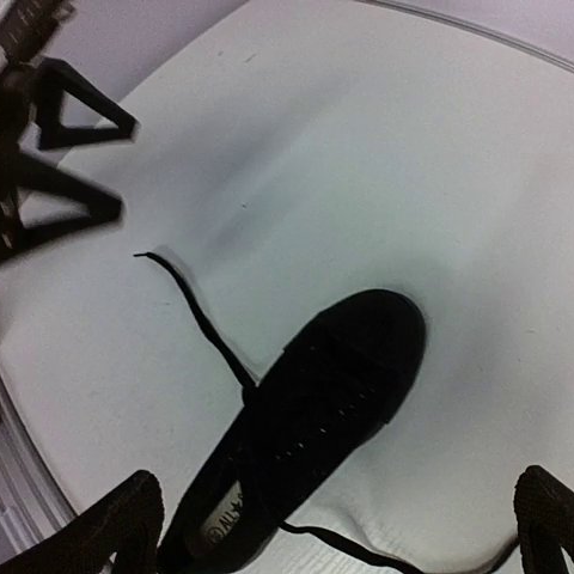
From the fingertips, the distance to the shoe seen at (341, 379) comes to 0.161m.
